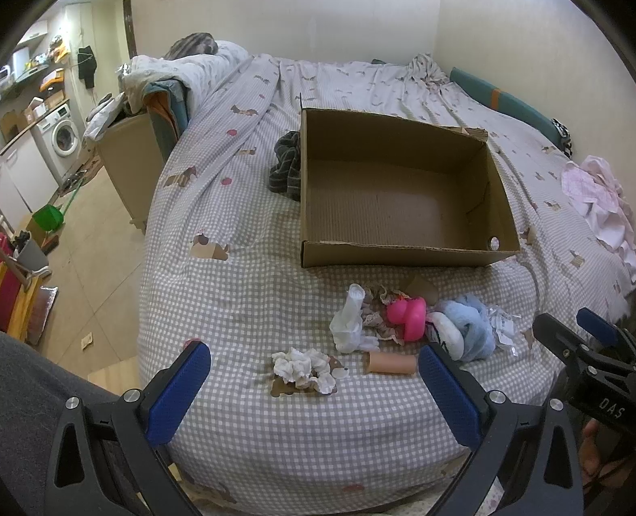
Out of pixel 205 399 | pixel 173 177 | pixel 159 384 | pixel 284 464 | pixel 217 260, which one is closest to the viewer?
pixel 159 384

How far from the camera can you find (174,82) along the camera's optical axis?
37.5 centimetres

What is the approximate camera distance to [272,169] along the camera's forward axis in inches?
16.59

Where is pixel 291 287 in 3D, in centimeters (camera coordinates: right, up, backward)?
(-2.8, -3.2, -26.6)

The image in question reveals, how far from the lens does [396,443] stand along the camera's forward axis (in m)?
0.171

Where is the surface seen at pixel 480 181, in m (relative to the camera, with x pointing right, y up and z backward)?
(0.254, 0.122, -0.318)

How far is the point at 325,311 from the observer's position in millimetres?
260

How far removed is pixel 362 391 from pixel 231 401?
0.120m

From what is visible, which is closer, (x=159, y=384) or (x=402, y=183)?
(x=159, y=384)

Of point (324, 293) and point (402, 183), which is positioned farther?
point (402, 183)

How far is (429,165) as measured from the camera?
0.365 metres

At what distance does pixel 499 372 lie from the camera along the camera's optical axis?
213 millimetres

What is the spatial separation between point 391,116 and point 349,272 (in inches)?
8.26

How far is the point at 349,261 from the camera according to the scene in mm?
279

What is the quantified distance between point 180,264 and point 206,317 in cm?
9.4

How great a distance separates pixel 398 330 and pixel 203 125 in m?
0.577

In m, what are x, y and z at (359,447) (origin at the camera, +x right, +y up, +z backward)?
(0.037, -0.165, -0.168)

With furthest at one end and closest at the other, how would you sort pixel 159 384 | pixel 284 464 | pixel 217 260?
pixel 217 260 > pixel 284 464 > pixel 159 384

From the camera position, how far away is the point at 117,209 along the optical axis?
1.074 m

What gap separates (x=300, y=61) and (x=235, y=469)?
1.503 meters

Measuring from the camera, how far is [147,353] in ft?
0.733

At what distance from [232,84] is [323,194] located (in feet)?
1.999
